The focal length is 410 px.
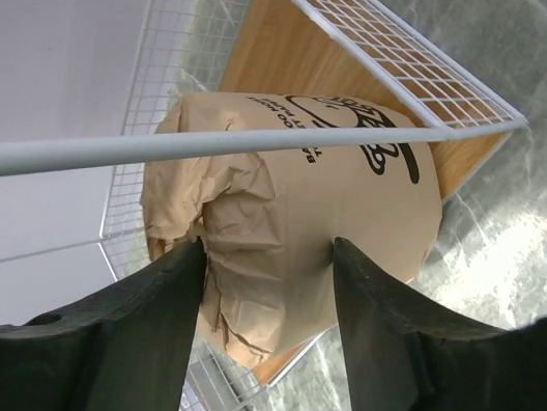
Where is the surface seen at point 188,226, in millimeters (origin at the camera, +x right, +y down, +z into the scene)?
(-30, 8, 146)

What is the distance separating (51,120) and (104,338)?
14.12 inches

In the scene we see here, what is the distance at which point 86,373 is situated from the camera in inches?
2.54

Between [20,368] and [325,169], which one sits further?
[325,169]

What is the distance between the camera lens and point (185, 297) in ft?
0.410

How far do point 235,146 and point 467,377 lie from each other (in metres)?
0.051

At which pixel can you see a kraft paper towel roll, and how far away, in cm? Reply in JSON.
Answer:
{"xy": [294, 191], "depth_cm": 13.2}

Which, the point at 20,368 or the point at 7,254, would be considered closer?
the point at 20,368

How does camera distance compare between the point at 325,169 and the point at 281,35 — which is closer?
the point at 325,169

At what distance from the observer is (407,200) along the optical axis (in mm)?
179

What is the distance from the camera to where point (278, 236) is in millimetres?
130

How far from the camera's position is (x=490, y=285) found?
8.24 inches

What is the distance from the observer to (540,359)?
0.111ft

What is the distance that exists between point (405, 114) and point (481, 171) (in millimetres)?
48

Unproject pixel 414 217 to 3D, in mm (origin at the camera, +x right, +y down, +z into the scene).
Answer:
(65, 5, 185)

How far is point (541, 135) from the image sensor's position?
0.180m

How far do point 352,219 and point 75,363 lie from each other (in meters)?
0.110

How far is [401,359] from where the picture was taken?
0.062m
